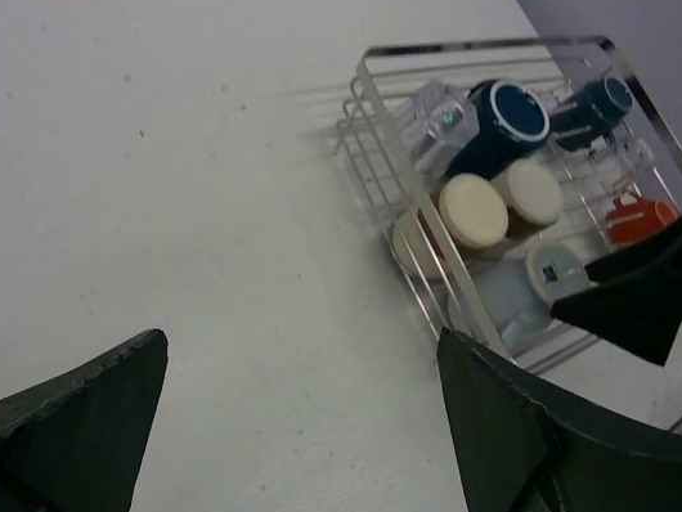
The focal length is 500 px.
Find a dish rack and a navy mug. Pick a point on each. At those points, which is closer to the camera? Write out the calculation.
Dish rack: pixel (550, 64), depth ≈ 74.4 cm
Navy mug: pixel (597, 107), depth ≈ 58.4 cm
Depths: 58.4 < 74.4
Closer: navy mug
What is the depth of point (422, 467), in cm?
43.5
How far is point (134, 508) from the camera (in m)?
0.339
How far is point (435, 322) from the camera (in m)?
0.495
